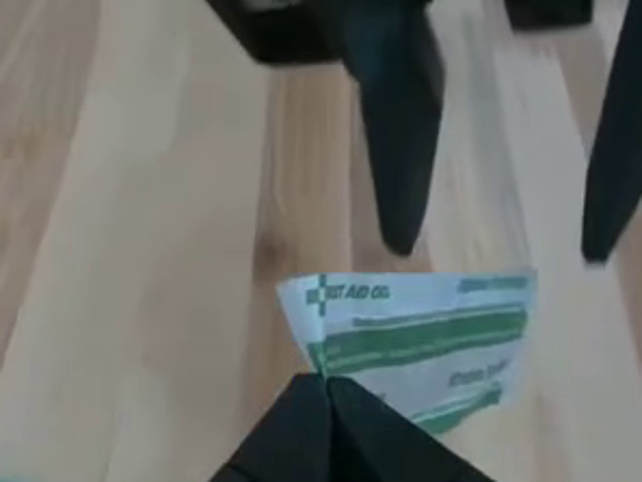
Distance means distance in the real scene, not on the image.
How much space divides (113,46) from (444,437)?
0.246 m

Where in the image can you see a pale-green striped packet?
(416, 342)

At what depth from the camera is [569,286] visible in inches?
13.17

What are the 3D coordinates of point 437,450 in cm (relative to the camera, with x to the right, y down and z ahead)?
(1.3, 2.4, 8.0)

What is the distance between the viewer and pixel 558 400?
0.965ft

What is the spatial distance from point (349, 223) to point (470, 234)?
0.195ft

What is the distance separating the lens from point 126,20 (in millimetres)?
369

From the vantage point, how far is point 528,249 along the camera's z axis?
0.343 metres

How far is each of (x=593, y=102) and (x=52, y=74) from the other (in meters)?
0.301

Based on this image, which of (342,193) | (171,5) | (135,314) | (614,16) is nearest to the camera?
(135,314)

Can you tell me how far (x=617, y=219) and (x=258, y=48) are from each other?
0.129m

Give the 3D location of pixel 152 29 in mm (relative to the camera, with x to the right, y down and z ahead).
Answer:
(-89, -111, 369)

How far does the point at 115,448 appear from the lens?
233 mm

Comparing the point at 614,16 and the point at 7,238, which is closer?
the point at 7,238

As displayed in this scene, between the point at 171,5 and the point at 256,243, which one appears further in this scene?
the point at 171,5

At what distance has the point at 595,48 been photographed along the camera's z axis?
0.464 m

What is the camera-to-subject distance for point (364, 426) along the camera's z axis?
0.085m

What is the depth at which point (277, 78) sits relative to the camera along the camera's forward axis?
1.213ft
